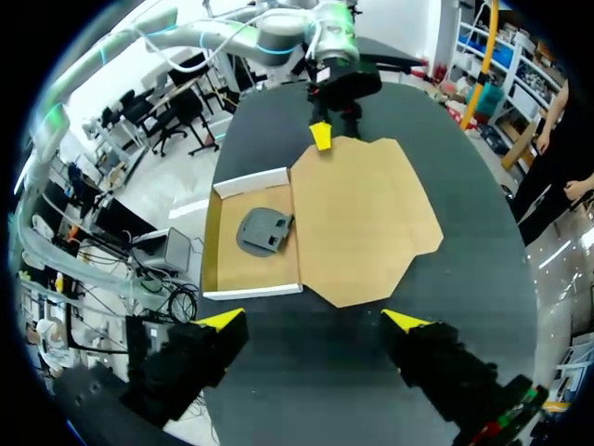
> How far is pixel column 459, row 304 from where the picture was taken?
9.2 in
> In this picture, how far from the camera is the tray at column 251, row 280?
11.2 in
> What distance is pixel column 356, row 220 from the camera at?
9.5 in
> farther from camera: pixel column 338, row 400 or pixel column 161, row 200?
pixel column 161, row 200
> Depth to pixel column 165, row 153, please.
72.8 in
